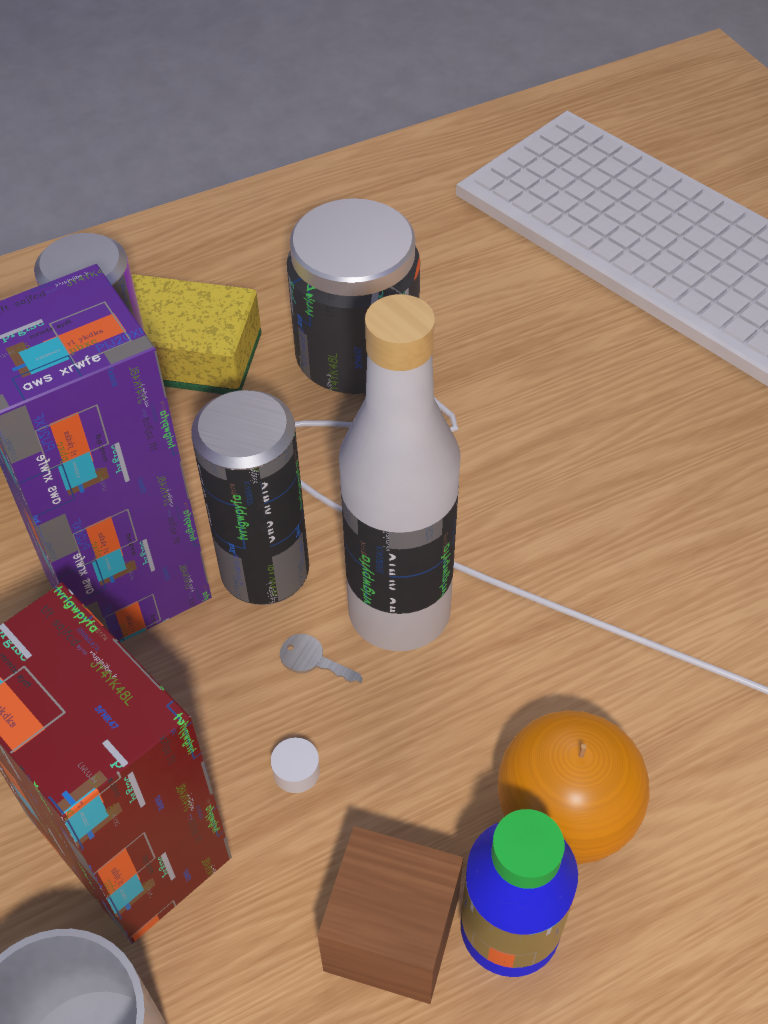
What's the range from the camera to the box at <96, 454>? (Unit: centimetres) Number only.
57.6
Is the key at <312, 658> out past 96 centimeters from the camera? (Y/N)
N
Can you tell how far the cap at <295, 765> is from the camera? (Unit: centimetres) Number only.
63.4
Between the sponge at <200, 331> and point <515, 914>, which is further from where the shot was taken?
sponge at <200, 331>
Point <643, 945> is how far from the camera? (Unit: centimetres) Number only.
59.1
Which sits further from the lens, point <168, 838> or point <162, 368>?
point <162, 368>
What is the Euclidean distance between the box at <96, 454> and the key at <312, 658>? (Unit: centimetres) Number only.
18.3
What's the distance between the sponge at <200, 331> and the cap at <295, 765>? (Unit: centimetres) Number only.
30.3
